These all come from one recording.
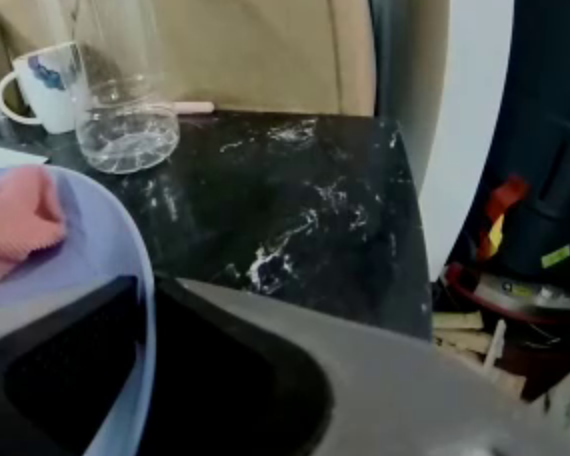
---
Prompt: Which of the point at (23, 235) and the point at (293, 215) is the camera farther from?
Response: point at (293, 215)

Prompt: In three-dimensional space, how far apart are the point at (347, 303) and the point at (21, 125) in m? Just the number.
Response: 0.412

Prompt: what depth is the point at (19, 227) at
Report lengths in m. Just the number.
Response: 0.116

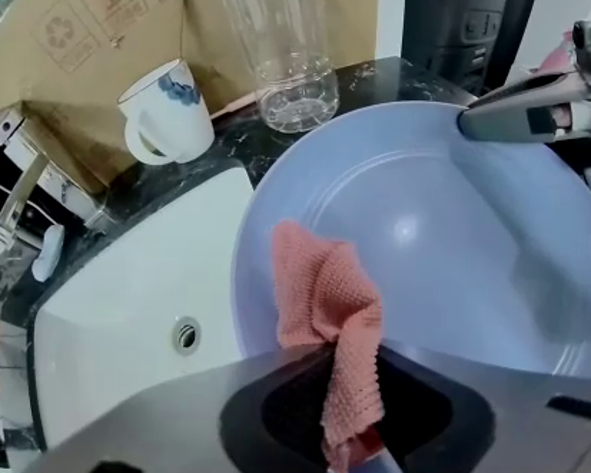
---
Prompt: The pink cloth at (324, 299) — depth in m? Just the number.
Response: 0.105

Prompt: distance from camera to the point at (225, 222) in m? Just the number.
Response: 0.199

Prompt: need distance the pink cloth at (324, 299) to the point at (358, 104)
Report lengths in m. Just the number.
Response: 0.224

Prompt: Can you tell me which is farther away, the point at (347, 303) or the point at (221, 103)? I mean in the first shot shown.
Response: point at (221, 103)

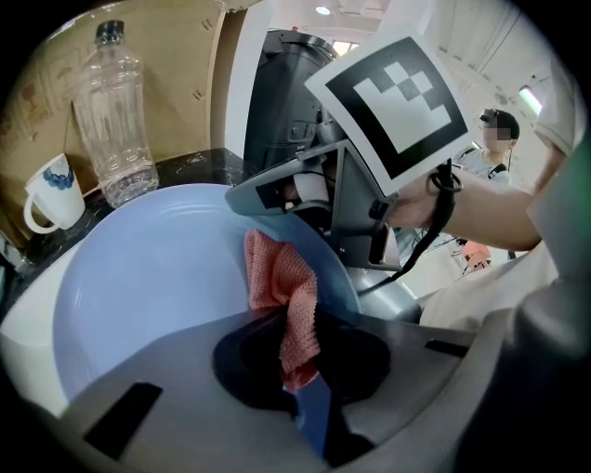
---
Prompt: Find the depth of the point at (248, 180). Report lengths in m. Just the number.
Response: 0.105

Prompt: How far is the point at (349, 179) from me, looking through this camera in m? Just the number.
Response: 0.064

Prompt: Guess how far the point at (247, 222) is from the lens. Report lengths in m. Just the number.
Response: 0.158

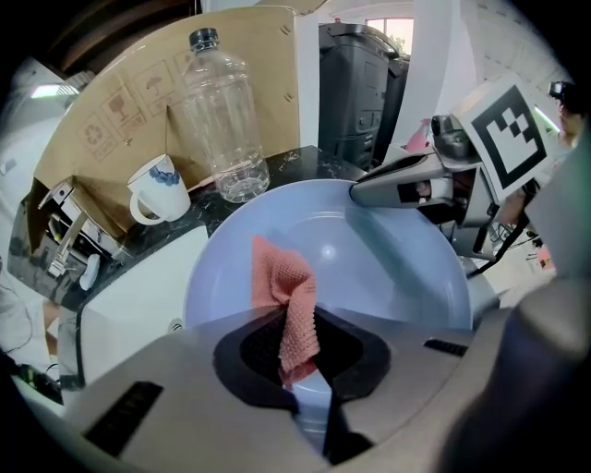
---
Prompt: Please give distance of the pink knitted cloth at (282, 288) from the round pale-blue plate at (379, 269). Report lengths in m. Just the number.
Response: 0.109

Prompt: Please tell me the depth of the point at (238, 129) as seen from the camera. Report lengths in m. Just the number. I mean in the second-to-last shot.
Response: 0.456

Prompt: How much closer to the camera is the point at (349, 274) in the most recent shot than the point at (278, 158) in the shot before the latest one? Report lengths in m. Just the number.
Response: 0.622

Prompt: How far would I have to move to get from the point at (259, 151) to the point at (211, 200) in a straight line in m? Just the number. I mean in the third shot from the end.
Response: 0.068

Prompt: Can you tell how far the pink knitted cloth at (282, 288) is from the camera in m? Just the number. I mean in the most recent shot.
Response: 0.105

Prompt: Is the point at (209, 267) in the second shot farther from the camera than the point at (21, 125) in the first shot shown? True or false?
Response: false

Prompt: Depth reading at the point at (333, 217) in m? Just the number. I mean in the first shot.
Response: 0.182

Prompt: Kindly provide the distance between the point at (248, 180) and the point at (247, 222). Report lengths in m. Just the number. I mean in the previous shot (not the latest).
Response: 0.062

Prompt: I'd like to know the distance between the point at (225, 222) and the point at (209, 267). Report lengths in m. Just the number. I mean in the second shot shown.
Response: 0.041

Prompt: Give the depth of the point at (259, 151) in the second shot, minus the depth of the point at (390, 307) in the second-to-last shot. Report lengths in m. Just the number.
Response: 0.064

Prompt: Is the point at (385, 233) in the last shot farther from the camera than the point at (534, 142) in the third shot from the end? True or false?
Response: true

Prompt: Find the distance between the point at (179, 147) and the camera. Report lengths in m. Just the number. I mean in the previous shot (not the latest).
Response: 0.208

